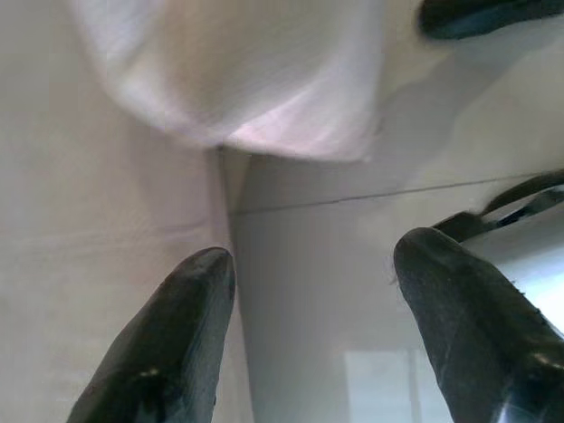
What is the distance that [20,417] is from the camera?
0.288 meters

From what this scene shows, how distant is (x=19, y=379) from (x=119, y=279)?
132 mm

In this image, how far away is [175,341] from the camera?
6.1 centimetres

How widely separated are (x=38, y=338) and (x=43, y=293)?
0.123 feet

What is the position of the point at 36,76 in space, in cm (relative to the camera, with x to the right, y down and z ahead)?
(-17.4, -9.6, 25.4)

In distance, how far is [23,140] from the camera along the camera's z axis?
10.37 inches

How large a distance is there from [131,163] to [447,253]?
214mm

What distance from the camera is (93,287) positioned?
0.259 metres

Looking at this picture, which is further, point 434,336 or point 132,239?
point 132,239

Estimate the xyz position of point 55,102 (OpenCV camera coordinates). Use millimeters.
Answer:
(-159, -76, 252)

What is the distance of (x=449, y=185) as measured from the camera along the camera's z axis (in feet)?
1.883

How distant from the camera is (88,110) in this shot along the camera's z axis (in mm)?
244

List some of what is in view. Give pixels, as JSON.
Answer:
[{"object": "pillow", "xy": [254, 77]}]

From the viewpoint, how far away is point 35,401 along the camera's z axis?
0.924 feet

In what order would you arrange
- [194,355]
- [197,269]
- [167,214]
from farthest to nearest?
[167,214], [197,269], [194,355]

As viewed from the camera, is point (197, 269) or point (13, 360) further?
point (13, 360)

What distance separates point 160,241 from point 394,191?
1.472ft

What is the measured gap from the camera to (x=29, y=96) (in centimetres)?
25.8
